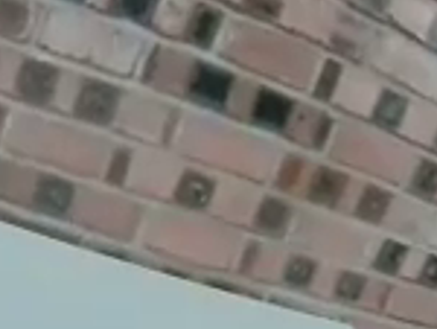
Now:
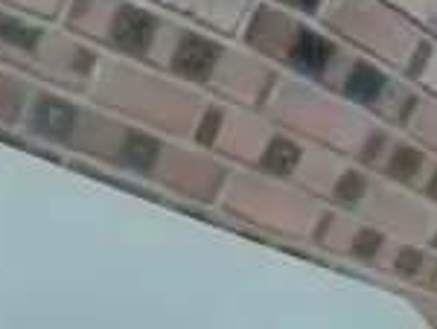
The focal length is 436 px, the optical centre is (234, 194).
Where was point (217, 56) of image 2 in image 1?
[118, 98]
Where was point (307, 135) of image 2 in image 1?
[218, 166]
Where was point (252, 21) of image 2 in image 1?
[148, 62]
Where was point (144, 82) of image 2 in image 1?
[52, 130]
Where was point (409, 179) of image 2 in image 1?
[335, 201]
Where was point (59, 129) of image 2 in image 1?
out of view
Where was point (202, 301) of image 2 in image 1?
out of view
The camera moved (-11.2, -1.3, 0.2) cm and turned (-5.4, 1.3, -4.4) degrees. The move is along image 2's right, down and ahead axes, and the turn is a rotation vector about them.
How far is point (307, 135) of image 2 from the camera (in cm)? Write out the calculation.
In image 1: (218, 166)
Lens distortion: small
Without the rotation = (218, 166) rotated by (5.4, -1.3, 4.4) degrees = (212, 123)
Parallax in x = 212 − 307 = -95 px
Pixels from centre = 212 − 234 = -22 px
Depth = (focal length × move right − pixels from centre × move ahead) / parallax = (436 × (-11.2) − (-22) × 0.2) / (-95) = (-4883.2 − (-4.4)) / (-95) = -4878.8 / (-95) = 51.4 cm
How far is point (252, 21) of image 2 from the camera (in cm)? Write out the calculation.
In image 1: (148, 62)
Lens distortion: too large to triangulate
Depth ≈ 45.2 cm
